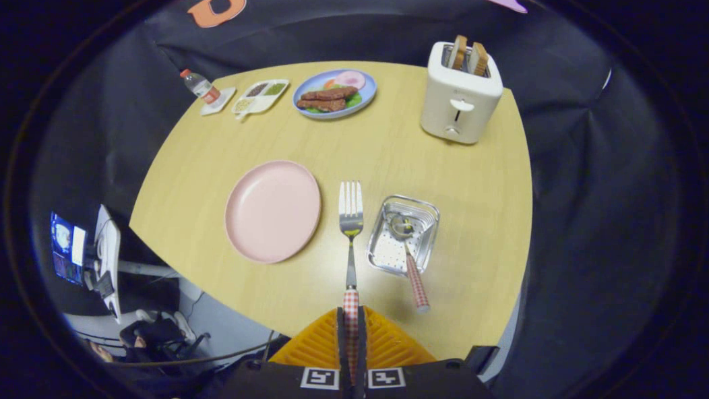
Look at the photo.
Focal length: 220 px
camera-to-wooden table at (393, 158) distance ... 0.395 m
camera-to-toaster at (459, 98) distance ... 0.267 m
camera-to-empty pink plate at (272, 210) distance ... 0.390 m
